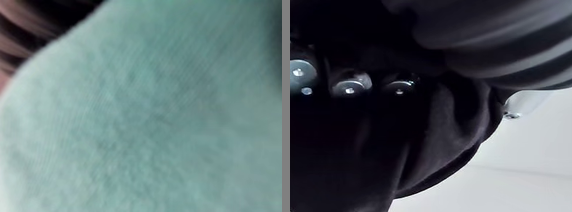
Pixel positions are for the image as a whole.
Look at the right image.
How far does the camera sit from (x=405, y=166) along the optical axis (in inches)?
3.00

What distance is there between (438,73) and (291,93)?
0.053 metres

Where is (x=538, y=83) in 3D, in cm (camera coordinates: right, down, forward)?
(3.0, -0.6, 6.7)

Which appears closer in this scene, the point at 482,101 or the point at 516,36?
the point at 516,36

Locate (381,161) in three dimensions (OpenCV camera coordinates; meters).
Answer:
(-0.018, 0.020, 0.075)

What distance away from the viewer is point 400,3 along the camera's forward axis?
0.192 feet

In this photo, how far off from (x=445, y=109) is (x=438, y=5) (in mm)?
36

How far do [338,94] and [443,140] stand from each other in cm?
4.2

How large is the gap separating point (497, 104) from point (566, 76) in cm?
3.0

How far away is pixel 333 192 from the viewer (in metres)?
0.074

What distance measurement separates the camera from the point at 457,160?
0.302ft

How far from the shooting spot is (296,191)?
74mm

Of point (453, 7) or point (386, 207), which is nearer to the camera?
point (453, 7)

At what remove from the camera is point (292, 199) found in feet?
0.241

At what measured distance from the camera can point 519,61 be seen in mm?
58

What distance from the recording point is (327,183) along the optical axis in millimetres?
74
